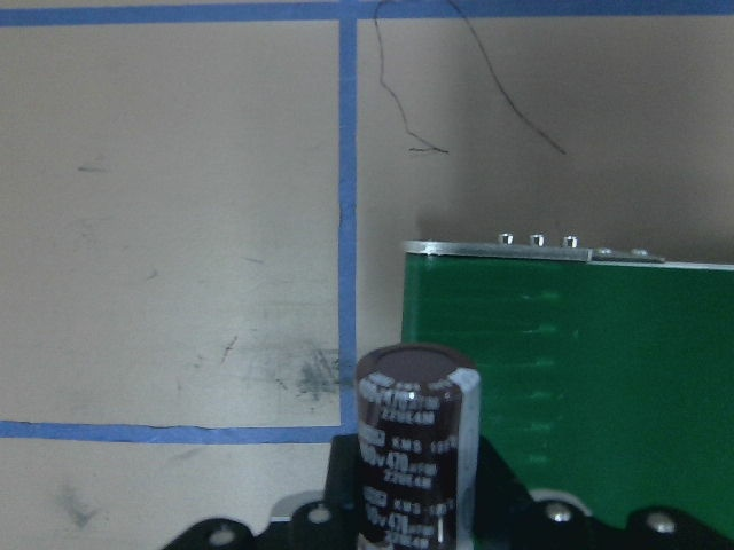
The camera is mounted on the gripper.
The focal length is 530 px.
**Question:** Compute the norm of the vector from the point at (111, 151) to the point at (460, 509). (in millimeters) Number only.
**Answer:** 276

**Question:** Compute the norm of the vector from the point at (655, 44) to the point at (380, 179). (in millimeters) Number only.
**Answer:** 169

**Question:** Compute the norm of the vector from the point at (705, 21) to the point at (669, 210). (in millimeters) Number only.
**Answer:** 105

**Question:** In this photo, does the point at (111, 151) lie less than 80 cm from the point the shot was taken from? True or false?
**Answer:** true

